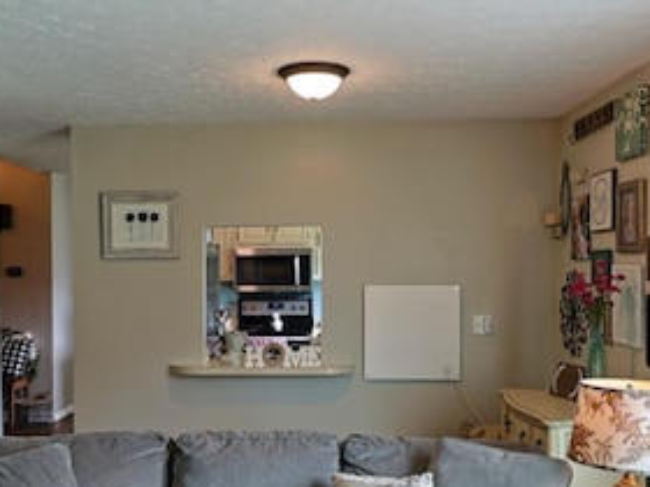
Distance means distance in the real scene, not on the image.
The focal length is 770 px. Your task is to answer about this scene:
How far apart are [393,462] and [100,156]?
10.1 feet

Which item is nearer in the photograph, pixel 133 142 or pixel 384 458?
pixel 384 458

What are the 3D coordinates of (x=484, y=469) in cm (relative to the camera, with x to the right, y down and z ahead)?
(53, 75, 252)

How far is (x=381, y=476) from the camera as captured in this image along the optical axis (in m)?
2.64

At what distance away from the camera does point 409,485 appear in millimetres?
2476

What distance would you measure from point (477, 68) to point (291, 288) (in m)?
1.87

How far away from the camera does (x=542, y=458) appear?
2.56 m

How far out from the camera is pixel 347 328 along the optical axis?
16.0ft

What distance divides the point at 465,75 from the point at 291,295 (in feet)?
5.93

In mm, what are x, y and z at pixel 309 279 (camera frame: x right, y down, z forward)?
(-100, 239, 4896)

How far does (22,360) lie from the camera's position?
7339 millimetres

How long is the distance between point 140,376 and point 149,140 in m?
1.51

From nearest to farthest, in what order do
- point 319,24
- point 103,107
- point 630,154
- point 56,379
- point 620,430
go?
1. point 620,430
2. point 319,24
3. point 630,154
4. point 103,107
5. point 56,379

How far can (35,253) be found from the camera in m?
7.93

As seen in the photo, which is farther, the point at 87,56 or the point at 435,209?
the point at 435,209

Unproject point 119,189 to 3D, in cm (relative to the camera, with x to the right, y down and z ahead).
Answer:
(-131, -34, 489)

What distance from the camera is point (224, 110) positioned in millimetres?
4532

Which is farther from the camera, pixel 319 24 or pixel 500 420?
pixel 500 420

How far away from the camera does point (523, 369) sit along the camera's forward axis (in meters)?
4.88

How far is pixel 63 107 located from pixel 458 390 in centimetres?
294

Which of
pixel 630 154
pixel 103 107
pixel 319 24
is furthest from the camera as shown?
pixel 103 107

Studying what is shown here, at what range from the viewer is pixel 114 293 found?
4.88 meters

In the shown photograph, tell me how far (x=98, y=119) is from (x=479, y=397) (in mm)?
2940
